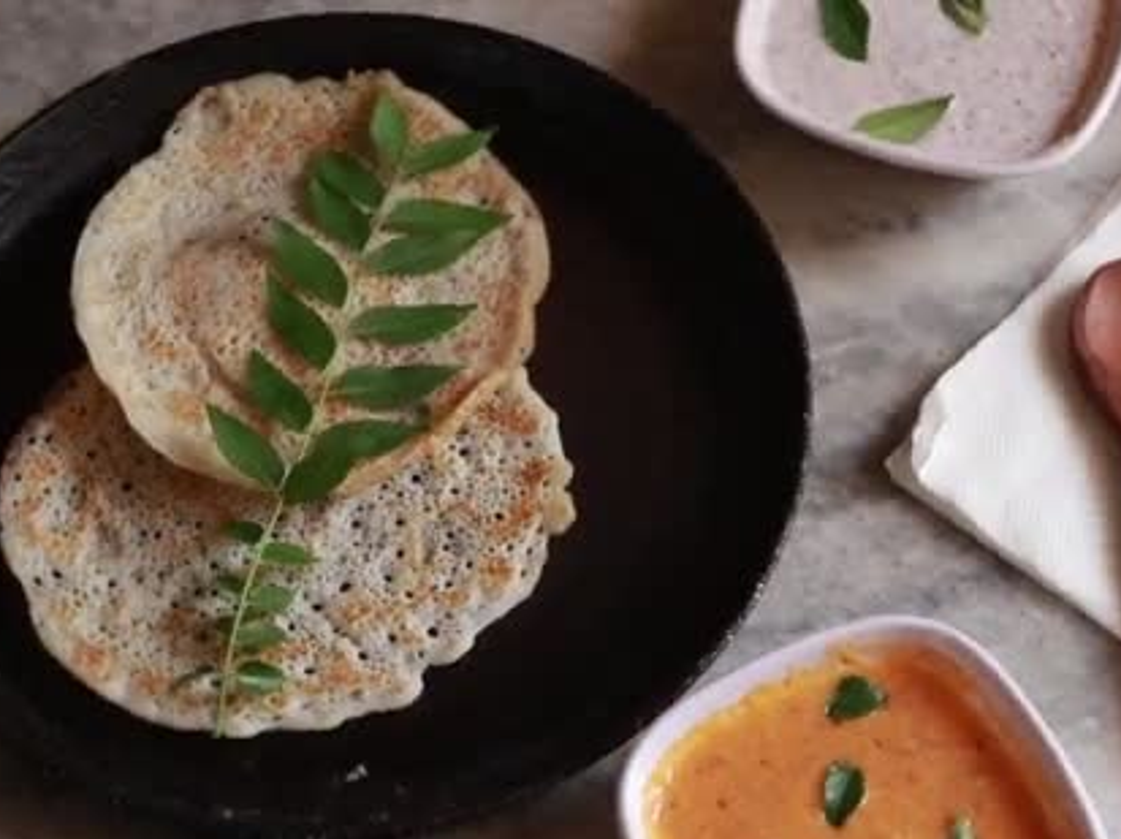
The segment joining the white folded napkin at x=1078, y=476 and the curry leaf sprig at x=318, y=343 has a length of 21 centimeters.
As far as I can tell, the white folded napkin is 92 centimeters from the camera.
In camera coordinates, the curry leaf sprig has a depth of 88 centimeters.
